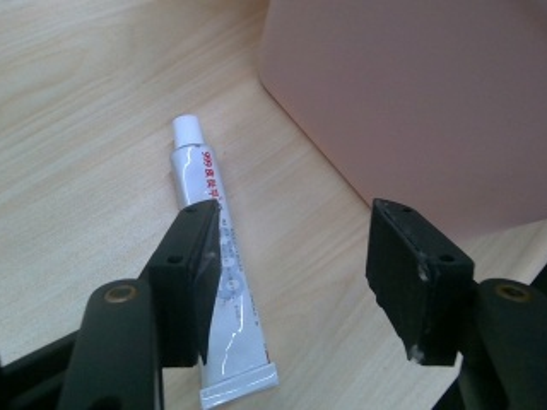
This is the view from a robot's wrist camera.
Of the box wall at <443, 94> and the tube at <199, 168>, which lies nearer to the camera? box wall
depth of pixel <421, 117>
Answer in centimetres. Just the number. 14.0
Guess how far pixel <491, 270> is from the lens. Answer in centimetres. Just the number. 21.7
